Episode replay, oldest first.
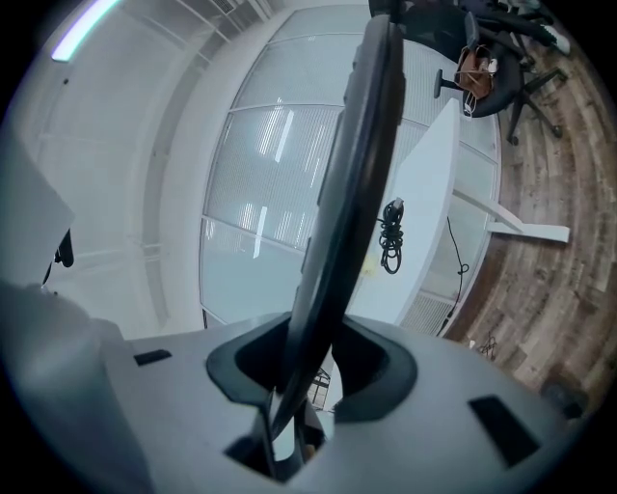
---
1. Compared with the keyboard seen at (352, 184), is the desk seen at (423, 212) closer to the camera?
no
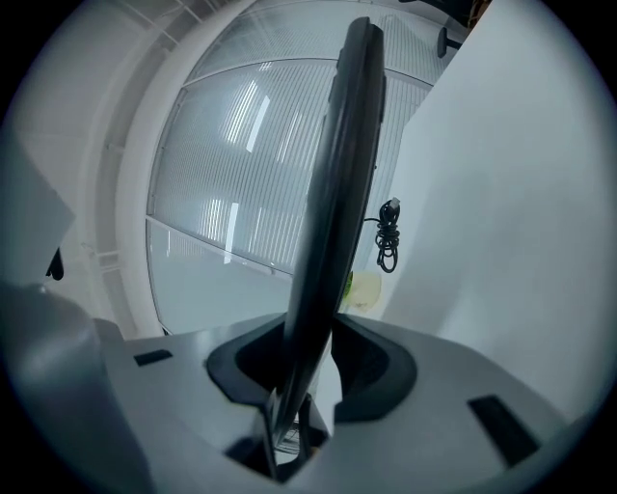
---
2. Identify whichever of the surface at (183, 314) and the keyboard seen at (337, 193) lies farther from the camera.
the surface at (183, 314)
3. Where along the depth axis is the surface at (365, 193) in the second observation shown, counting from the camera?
approximately 6.6 cm
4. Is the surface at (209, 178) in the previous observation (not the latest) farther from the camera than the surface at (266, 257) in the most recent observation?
yes
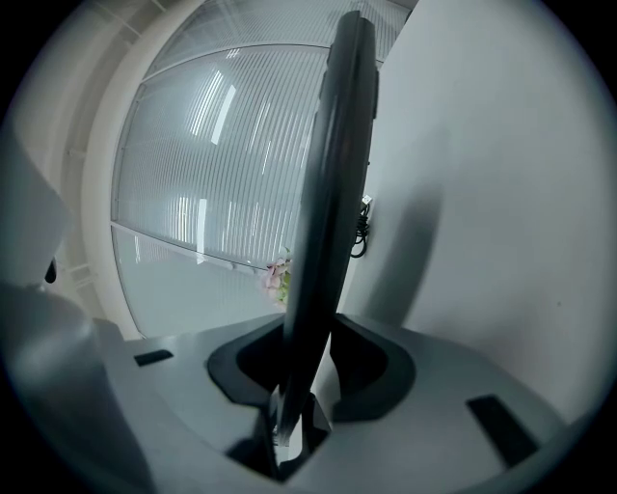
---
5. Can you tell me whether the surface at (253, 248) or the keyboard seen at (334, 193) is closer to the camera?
the keyboard seen at (334, 193)
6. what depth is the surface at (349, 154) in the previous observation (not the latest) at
approximately 5.9 cm
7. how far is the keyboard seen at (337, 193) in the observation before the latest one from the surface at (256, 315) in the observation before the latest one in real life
approximately 79.7 cm
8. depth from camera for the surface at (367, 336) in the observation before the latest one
approximately 6.5 cm
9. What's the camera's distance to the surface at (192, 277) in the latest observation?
approximately 60.2 cm
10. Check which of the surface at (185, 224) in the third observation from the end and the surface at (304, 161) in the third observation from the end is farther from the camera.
the surface at (185, 224) in the third observation from the end
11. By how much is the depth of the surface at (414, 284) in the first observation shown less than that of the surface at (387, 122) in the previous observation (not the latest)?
19.8 cm
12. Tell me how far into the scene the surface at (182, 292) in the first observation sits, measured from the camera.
approximately 148.8 cm
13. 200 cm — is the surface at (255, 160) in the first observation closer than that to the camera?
yes
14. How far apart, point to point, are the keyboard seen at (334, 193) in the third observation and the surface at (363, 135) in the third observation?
approximately 3.4 cm
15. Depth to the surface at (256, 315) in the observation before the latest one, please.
approximately 69.0 cm
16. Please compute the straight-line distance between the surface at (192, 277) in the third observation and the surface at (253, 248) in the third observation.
approximately 38.4 cm
